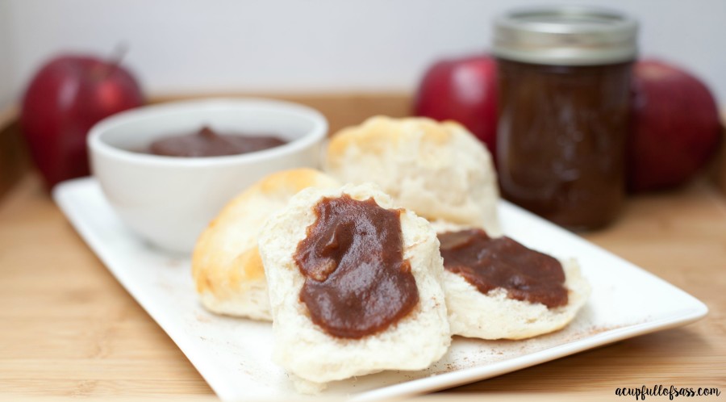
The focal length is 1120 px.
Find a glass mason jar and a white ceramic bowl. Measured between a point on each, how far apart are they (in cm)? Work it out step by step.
Glass mason jar: at (564, 111), depth ≈ 53.0 cm
White ceramic bowl: at (193, 179), depth ≈ 50.5 cm
Gap across the image ≈ 17.5 cm
Depth gap = 53.0 - 50.5 = 2.5 cm
Straight-line distance = √(gap across the image² + depth gap²) = √(17.5² + 2.5²) = 17.7 cm
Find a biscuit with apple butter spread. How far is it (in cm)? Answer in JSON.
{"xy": [352, 285], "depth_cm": 41.0}
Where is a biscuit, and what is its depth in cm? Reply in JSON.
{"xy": [369, 348], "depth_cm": 39.9}
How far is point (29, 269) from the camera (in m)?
0.525
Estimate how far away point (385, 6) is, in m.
0.691
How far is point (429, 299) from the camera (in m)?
0.415
